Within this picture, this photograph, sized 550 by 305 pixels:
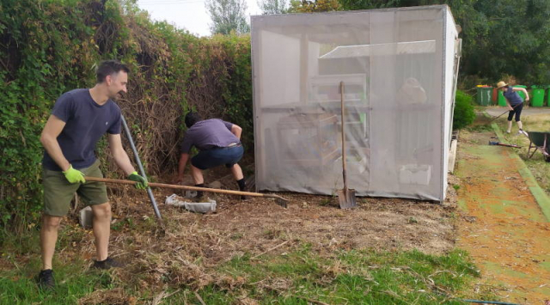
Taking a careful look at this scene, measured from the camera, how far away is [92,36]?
17.0 ft

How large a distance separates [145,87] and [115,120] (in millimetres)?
2377

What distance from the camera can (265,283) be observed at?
12.2ft

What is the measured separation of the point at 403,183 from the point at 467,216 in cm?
97

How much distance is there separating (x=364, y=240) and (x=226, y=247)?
4.60 ft

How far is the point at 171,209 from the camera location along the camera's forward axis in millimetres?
5867

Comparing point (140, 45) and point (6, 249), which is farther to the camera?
point (140, 45)

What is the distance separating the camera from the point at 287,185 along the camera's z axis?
7074mm

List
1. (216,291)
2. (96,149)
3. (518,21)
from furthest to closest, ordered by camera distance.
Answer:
(518,21) → (96,149) → (216,291)

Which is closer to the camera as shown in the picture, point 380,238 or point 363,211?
point 380,238

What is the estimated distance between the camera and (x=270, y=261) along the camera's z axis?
4211 millimetres

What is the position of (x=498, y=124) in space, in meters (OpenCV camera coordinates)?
(7.52, -0.95, 15.76)

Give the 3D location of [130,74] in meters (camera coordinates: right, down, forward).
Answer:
(-1.81, -0.98, 5.86)

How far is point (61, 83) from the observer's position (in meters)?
4.81

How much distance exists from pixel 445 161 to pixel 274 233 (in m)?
3.16

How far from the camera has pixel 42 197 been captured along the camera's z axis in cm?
459

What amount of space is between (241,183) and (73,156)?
10.6ft

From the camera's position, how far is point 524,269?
4.26m

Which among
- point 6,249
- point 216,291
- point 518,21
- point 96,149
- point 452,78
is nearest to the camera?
point 216,291

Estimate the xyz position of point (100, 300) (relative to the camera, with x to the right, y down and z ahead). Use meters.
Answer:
(-1.28, 1.08, 3.43)

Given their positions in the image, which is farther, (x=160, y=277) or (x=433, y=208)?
(x=433, y=208)

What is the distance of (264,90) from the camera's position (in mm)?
6910

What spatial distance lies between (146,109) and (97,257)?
2687 mm
